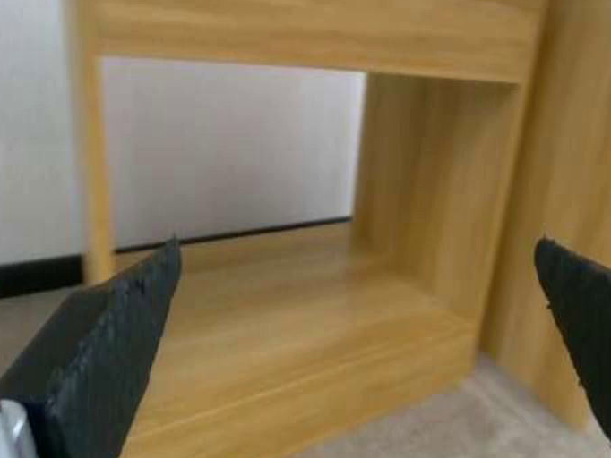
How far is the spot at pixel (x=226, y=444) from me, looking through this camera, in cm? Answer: 53.5
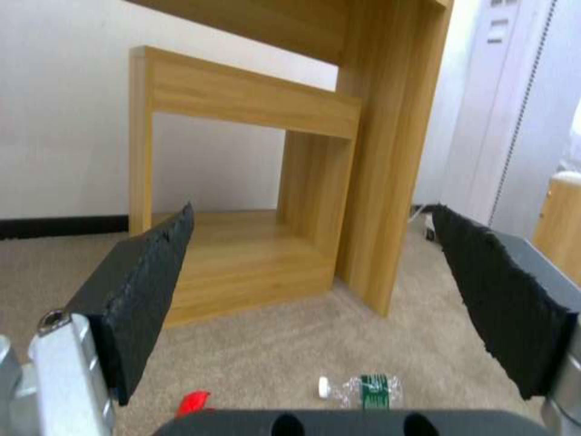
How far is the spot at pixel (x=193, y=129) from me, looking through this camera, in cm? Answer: 111.2
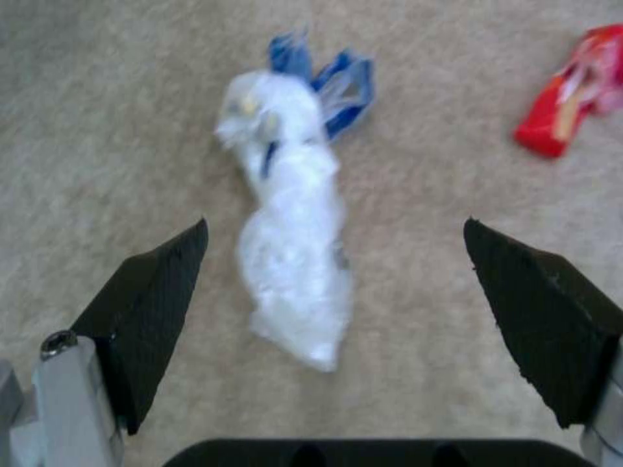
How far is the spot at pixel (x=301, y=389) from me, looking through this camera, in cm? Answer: 15.8
